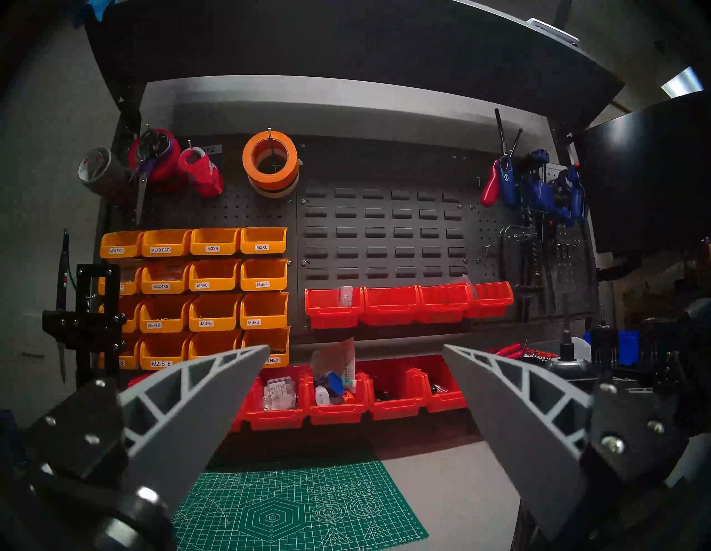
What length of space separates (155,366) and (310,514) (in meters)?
0.39

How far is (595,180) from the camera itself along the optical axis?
2.073ft

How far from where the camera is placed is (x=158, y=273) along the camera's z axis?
1.720ft

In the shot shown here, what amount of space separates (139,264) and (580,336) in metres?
1.19

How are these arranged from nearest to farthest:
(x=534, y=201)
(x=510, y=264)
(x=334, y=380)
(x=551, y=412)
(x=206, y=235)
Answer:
(x=551, y=412), (x=334, y=380), (x=206, y=235), (x=510, y=264), (x=534, y=201)

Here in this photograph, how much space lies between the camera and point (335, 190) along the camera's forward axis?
26.22 inches

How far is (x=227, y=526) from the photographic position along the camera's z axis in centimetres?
27.8

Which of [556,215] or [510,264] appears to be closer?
[510,264]

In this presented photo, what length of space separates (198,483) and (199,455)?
0.46 meters

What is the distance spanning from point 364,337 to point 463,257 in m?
0.34

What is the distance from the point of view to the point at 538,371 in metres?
0.07

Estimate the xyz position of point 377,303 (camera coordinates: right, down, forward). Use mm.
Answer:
(54, 62, 620)

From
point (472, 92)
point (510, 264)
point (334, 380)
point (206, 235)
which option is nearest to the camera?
point (334, 380)

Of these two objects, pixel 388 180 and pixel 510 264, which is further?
pixel 388 180

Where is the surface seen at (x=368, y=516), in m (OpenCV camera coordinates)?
(0.019, 0.315, 0.311)

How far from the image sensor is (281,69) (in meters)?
0.63

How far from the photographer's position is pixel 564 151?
2.781ft

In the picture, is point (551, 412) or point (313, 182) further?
point (313, 182)

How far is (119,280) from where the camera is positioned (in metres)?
0.45

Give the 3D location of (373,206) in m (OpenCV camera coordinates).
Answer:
(0.048, -0.177, 0.678)

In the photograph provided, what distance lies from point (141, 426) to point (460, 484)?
18.37 inches

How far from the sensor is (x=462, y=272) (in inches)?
27.64

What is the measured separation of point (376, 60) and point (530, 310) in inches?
30.78
